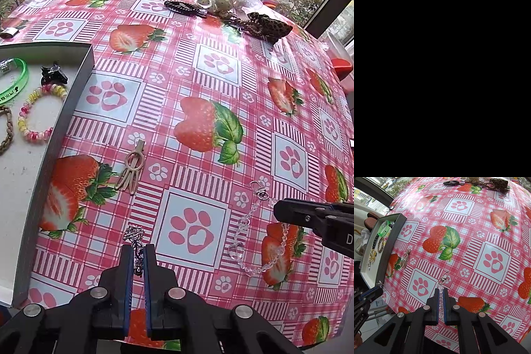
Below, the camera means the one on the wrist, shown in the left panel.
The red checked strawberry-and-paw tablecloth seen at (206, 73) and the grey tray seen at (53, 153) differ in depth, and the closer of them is the grey tray.
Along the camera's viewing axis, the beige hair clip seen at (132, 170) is 8.2 inches out.
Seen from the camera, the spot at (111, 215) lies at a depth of 7.8 inches.
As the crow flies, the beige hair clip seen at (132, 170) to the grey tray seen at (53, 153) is 3.1 inches.
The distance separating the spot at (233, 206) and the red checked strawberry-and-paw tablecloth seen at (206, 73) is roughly 7.4 inches.
